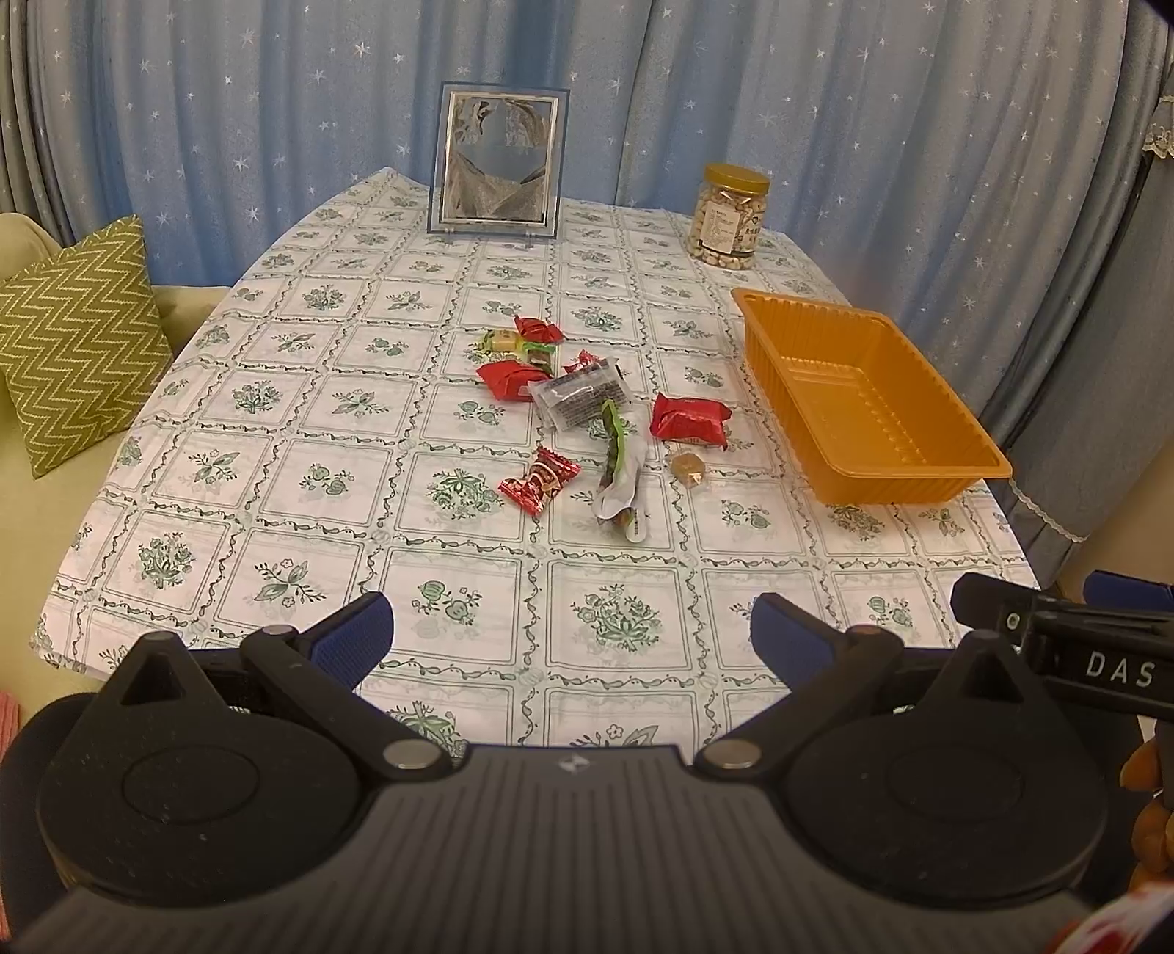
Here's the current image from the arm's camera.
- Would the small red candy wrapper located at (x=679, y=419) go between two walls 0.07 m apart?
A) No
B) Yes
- B)
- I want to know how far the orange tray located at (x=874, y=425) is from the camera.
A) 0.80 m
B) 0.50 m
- B)
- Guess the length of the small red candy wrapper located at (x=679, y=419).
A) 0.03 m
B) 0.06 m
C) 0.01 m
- B)
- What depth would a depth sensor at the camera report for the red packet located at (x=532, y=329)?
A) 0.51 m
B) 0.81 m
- A)
